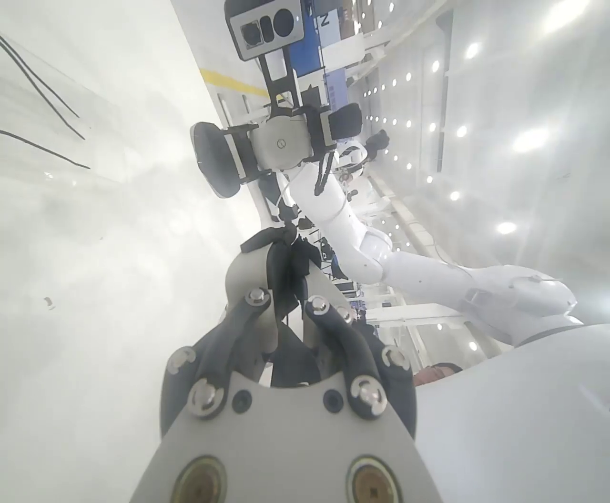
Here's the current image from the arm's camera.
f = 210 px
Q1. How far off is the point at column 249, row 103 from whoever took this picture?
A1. It's roughly 262.9 centimeters from the lens.

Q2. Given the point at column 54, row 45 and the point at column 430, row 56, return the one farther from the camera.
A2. That would be the point at column 430, row 56.

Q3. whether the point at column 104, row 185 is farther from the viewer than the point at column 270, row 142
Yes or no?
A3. yes

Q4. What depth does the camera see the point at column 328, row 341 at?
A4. 8.0 centimeters or so.

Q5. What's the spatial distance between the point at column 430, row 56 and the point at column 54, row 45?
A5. ~680.6 centimeters

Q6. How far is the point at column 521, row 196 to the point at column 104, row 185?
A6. roughly 515.7 centimeters

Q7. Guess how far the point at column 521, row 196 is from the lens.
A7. Roughly 347.3 centimeters.

